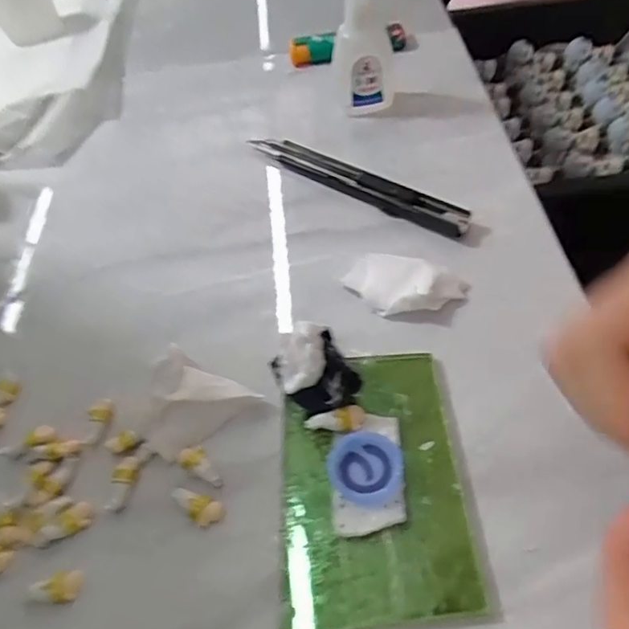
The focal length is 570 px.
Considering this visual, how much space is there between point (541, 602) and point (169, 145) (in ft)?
1.028

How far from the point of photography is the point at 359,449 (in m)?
0.213

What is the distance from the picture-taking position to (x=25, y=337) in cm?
27.3

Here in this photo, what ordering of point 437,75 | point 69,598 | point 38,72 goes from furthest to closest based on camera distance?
point 38,72 → point 437,75 → point 69,598

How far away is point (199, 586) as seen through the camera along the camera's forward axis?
0.645 feet

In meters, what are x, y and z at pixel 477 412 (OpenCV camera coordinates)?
(0.066, 0.039, 0.222)

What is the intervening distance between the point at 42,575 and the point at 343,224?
0.200 m

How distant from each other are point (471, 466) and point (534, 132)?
44.7 centimetres

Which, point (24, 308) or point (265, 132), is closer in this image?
point (24, 308)

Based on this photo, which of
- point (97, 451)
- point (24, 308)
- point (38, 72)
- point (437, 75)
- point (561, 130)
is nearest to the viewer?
point (97, 451)

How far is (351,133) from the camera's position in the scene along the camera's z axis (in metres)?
0.339

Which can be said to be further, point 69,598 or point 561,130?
point 561,130

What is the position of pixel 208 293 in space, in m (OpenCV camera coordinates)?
(-0.051, -0.010, 0.284)

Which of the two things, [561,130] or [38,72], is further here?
[561,130]

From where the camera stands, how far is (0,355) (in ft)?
0.883

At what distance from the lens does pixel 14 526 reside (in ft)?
0.711

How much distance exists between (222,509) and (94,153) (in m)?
0.247

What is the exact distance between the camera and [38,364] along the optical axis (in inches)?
10.36

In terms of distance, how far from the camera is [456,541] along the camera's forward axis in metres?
0.191

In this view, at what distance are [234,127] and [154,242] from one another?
9.5cm

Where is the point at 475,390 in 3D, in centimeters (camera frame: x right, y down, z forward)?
(6.7, 3.2, 22.8)

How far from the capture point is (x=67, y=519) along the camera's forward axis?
21.5 centimetres

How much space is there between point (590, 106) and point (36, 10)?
497 millimetres
